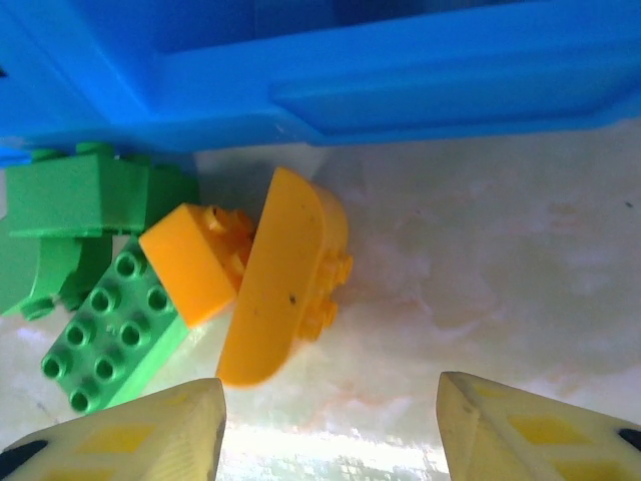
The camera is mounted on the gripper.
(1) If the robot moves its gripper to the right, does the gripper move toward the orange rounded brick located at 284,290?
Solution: no
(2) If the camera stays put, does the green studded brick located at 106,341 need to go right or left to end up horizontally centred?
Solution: right
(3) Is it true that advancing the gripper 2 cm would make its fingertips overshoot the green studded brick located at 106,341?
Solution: no
